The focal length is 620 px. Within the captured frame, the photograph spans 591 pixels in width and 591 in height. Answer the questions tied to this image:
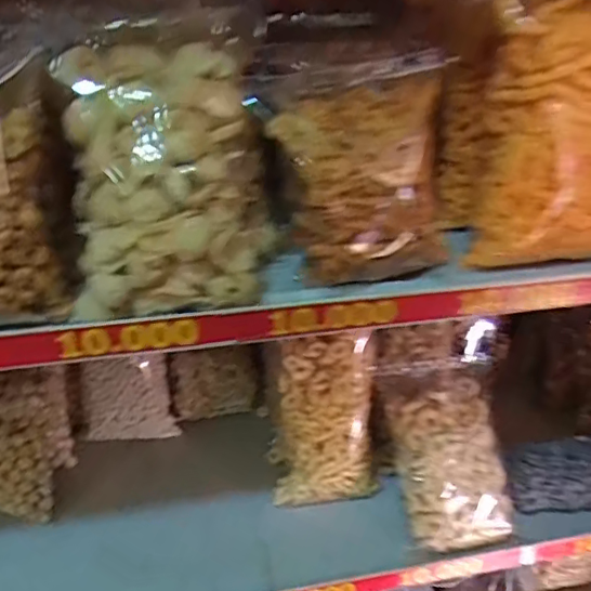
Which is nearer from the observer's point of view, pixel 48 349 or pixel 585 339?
pixel 48 349

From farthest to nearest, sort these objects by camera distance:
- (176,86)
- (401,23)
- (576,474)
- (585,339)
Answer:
(585,339), (576,474), (401,23), (176,86)

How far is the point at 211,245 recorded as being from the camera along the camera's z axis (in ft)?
1.33

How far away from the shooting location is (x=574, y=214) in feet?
1.46

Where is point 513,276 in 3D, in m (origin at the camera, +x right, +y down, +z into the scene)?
(0.161, -0.014, 0.454)

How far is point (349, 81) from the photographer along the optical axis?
0.40 m

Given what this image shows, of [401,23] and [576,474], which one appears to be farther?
[576,474]

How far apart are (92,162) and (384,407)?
1.373 feet

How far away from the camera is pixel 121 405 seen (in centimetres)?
77.2

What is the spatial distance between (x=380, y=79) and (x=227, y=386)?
505mm

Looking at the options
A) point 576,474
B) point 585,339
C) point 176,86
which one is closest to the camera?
point 176,86

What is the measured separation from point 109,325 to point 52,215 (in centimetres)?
10.5

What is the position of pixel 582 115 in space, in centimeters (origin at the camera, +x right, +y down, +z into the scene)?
(19.4, -12.2, 41.6)

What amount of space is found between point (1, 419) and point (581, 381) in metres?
0.70

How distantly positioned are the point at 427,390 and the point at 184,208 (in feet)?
1.39

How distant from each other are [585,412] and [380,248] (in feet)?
1.57

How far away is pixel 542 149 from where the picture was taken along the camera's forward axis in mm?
425

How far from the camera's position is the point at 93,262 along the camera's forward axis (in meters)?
0.40

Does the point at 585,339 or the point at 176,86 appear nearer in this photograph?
the point at 176,86

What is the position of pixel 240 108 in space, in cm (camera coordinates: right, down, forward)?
(-3.5, -12.1, 40.0)

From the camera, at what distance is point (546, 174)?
0.43 metres

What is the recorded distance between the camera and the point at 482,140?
469 millimetres

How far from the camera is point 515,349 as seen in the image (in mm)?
837
